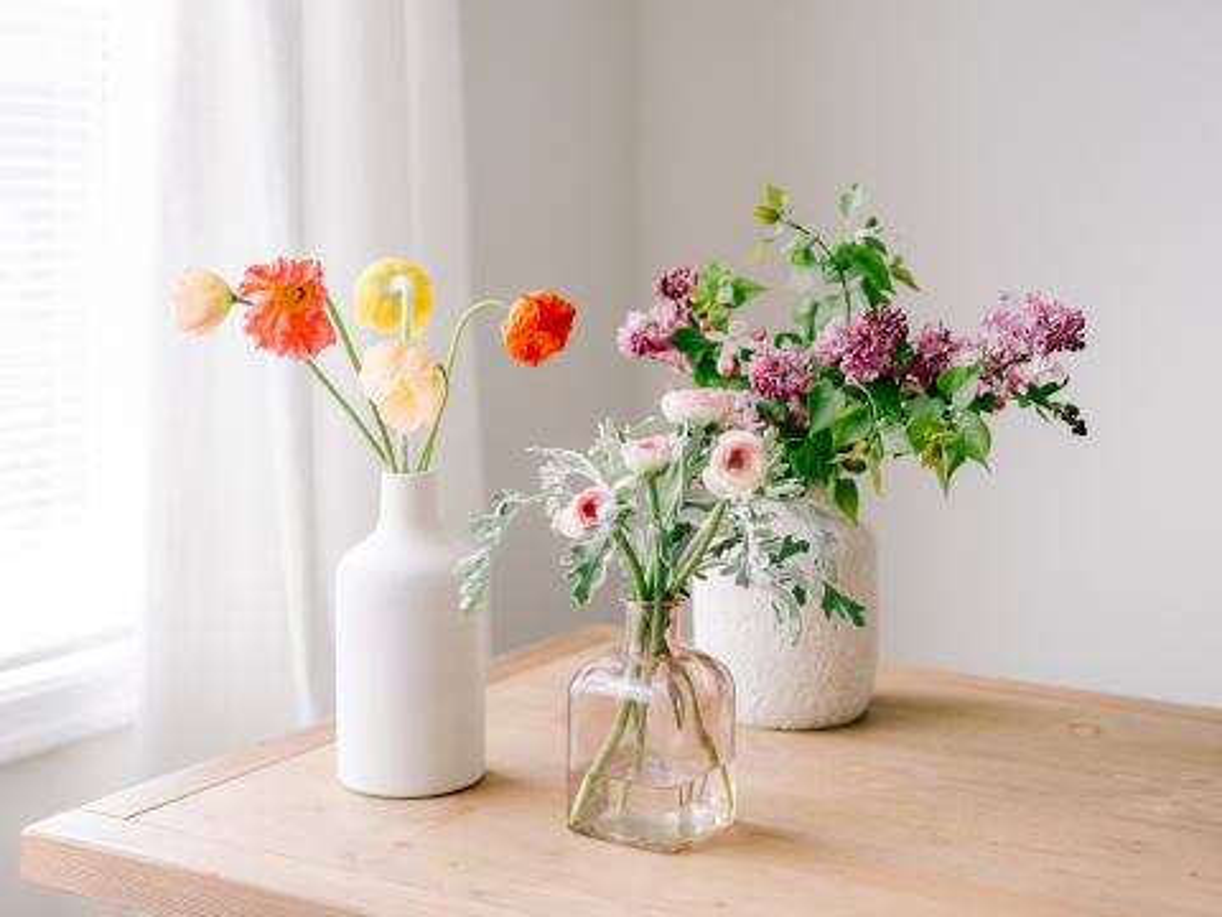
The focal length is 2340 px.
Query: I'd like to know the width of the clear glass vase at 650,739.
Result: roughly 0.4 ft
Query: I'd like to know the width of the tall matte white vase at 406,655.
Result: roughly 0.3 ft
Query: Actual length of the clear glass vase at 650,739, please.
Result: roughly 0.6 ft
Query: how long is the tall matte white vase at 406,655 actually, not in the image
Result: roughly 0.8 ft
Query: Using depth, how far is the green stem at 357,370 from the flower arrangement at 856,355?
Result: roughly 1.2 ft
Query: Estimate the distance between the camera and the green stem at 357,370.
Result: roughly 5.4 ft
